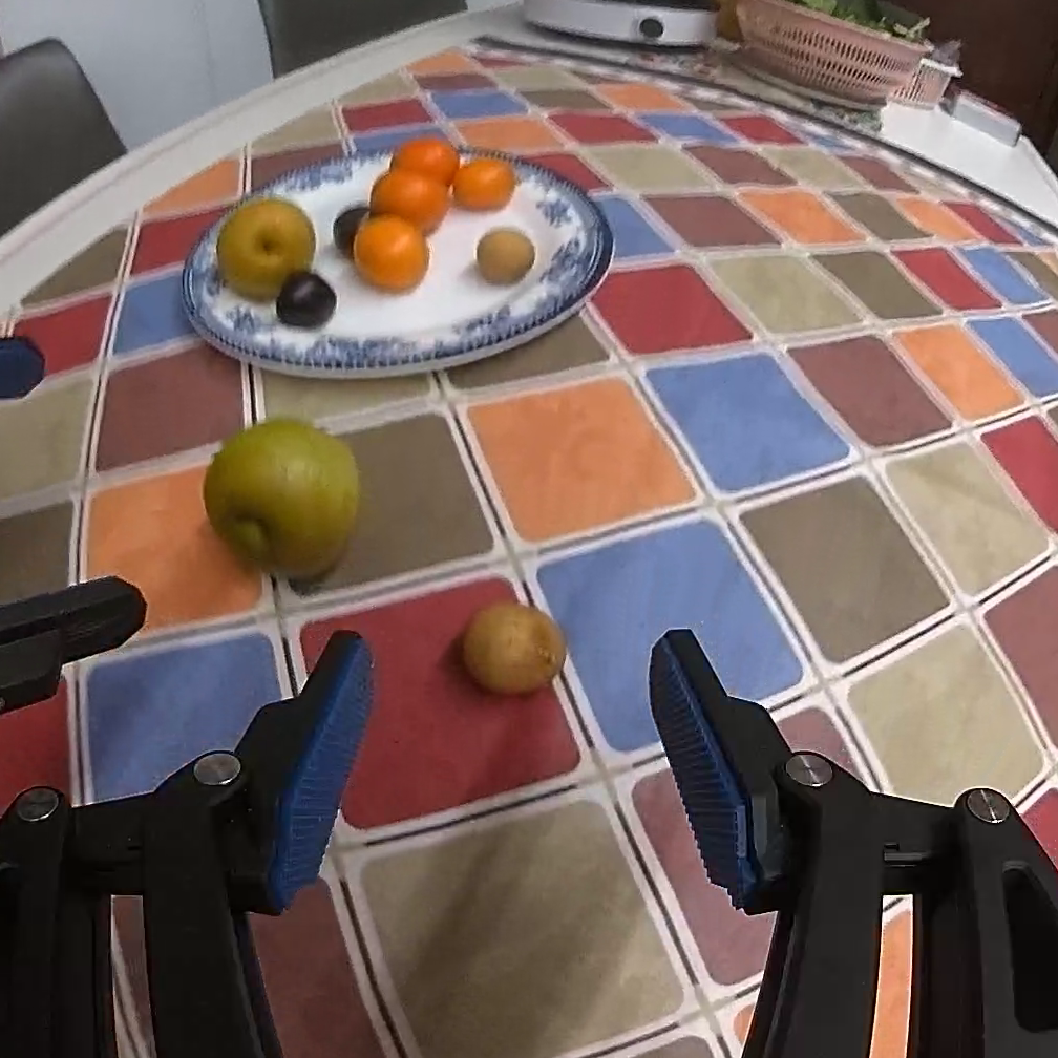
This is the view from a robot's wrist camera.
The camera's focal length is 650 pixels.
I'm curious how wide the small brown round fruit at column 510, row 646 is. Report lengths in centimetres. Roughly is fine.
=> It's about 3 cm across.
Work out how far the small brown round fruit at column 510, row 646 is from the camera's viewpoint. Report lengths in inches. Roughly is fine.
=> Approximately 6 in.
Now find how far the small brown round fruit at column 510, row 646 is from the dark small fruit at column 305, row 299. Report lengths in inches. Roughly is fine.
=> Close to 7 in.
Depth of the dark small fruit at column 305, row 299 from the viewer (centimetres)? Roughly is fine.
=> Its depth is about 26 cm.
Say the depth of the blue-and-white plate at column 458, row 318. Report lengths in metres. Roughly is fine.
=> I'd estimate 0.28 m.
